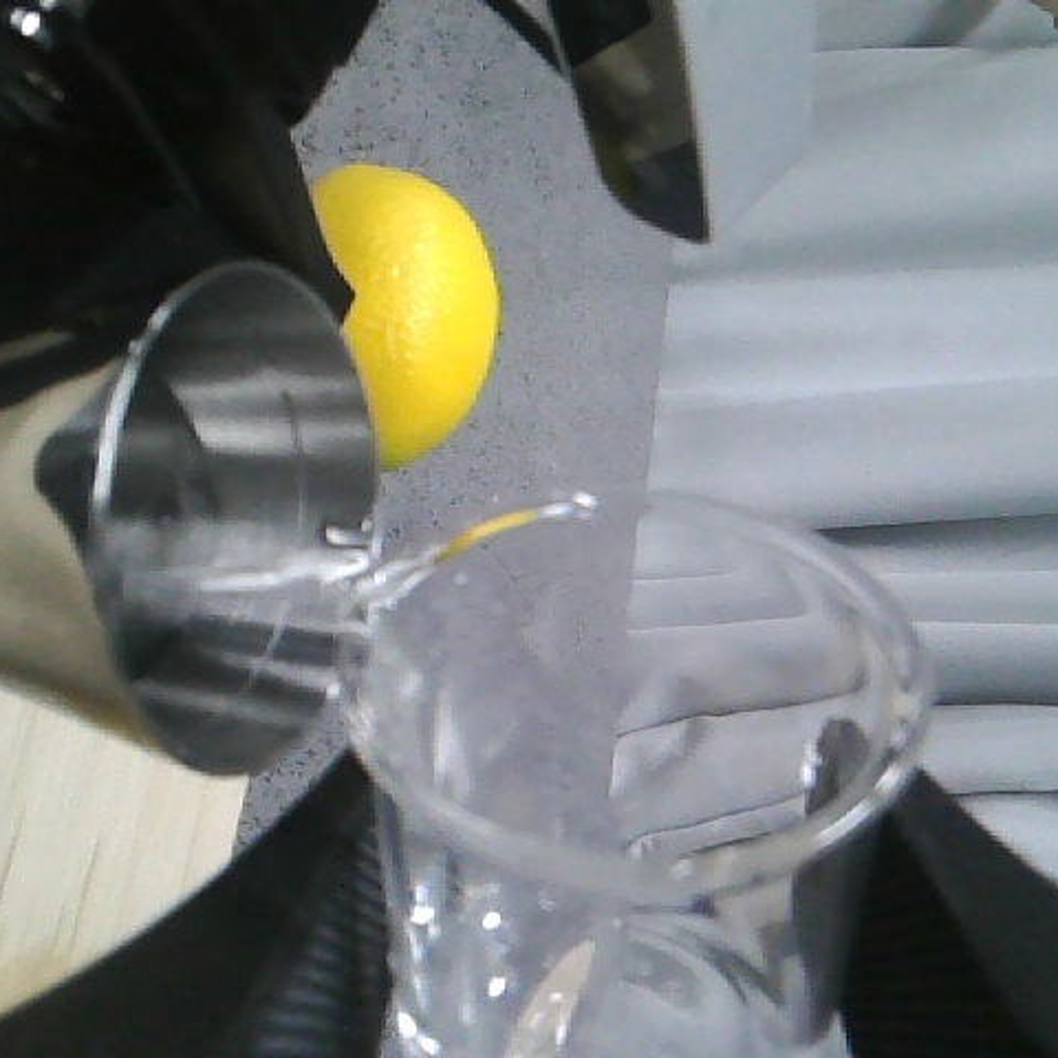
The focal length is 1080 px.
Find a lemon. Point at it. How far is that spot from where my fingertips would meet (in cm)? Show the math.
Where the fingertips would meet: at (640, 798), depth ~ 11.7 cm
Lemon: at (408, 247), depth ~ 28.4 cm
Forward = object depth - fingertip depth = 28.4 - 11.7 = 16.7 cm
Right of the fingertips ~ -6.0 cm
Down from the fingertips ~ -9.9 cm
Straight-line distance = sqrt(forward**2 + right**2 + down**2) = sqrt(16.7**2 + (-6.0)**2 + (-9.9)**2) = 20.3 cm
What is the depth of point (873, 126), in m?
0.73
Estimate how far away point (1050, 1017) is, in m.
0.07
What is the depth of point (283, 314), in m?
0.11
